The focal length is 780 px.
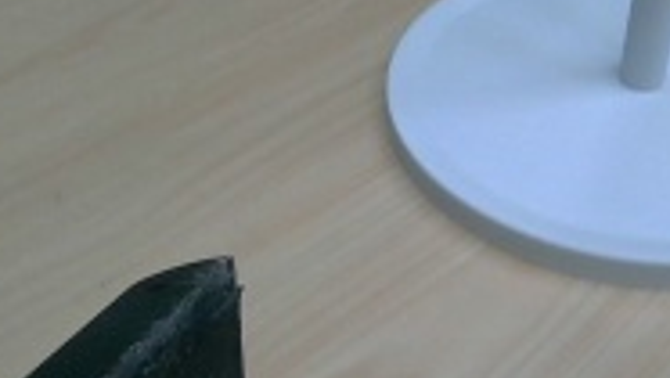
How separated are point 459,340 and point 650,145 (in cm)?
11.1

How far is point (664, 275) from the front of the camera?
0.791ft

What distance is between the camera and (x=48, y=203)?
1.029ft

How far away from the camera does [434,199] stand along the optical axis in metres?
0.286

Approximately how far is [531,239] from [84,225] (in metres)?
0.161

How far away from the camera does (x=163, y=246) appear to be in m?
0.289

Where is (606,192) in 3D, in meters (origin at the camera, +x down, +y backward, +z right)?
(0.001, -0.266, 0.096)

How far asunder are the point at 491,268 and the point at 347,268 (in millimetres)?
49

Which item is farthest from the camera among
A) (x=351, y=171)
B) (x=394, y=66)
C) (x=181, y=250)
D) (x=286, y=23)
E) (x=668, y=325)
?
(x=286, y=23)

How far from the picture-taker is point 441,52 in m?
0.340

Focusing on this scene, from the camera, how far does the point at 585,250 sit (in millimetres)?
247

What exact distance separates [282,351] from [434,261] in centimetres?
5.9

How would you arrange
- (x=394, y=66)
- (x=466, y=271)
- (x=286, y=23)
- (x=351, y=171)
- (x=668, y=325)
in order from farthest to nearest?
(x=286, y=23)
(x=394, y=66)
(x=351, y=171)
(x=466, y=271)
(x=668, y=325)

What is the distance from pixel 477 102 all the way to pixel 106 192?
146 millimetres

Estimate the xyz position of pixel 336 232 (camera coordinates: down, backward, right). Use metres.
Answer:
(0.016, -0.283, 0.002)

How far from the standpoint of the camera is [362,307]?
255 millimetres

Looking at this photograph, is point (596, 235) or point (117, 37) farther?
point (117, 37)

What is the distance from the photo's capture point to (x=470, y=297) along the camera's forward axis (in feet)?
0.829

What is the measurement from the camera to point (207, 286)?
0.092 metres

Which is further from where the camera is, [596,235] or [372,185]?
[372,185]

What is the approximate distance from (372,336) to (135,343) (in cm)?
17.3

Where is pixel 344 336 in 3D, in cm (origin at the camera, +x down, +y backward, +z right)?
(4.7, -24.8, 0.3)
